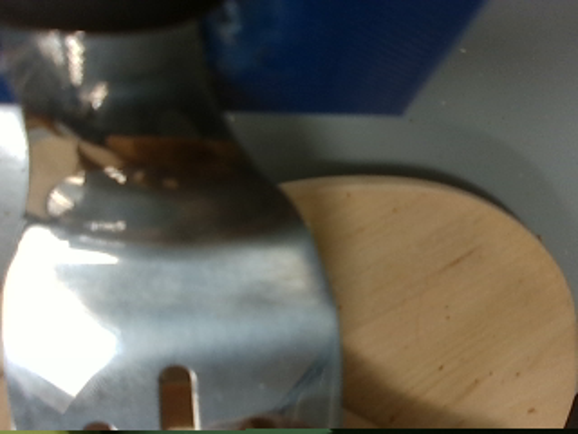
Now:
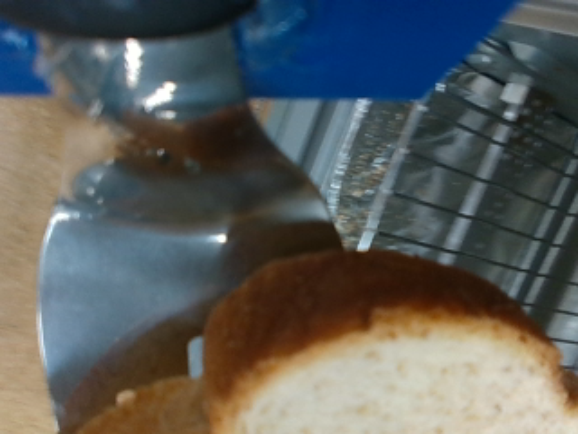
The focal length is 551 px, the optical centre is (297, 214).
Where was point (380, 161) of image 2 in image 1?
out of view
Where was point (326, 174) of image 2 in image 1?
out of view
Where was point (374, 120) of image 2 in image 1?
out of view
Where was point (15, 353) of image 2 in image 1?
out of view
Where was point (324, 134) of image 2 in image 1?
out of view
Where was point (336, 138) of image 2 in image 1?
out of view
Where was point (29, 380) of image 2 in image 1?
out of view
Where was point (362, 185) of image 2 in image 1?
out of view
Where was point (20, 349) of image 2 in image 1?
out of view
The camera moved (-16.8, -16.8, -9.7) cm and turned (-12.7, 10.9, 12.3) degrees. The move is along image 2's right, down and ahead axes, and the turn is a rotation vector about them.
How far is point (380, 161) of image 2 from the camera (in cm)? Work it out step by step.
Same point in image 1: out of view, so can't triangulate
Depth ~ 28.1 cm
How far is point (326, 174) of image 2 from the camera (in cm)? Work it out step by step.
Same point in image 1: out of view, so can't triangulate
Depth ~ 26.9 cm
